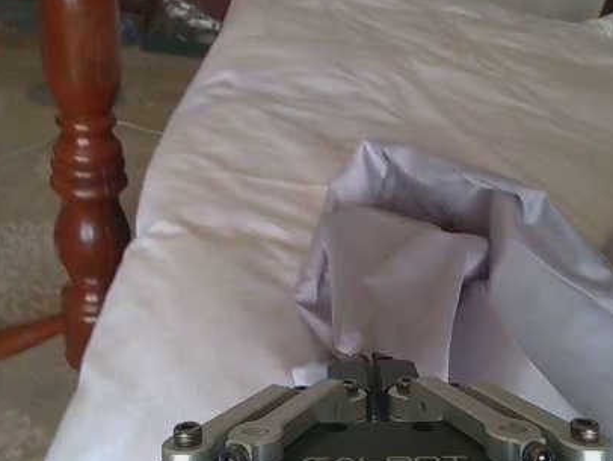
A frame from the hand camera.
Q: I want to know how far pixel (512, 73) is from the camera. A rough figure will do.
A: around 40 inches
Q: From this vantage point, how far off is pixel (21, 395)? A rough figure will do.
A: around 42 inches
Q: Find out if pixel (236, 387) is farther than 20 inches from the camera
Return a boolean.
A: false
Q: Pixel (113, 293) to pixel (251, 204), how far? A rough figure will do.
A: around 5 inches
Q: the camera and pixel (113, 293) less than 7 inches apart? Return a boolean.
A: false
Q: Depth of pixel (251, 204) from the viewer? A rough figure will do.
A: around 19 inches
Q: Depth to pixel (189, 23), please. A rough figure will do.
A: around 124 inches
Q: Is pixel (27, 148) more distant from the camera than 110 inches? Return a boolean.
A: false
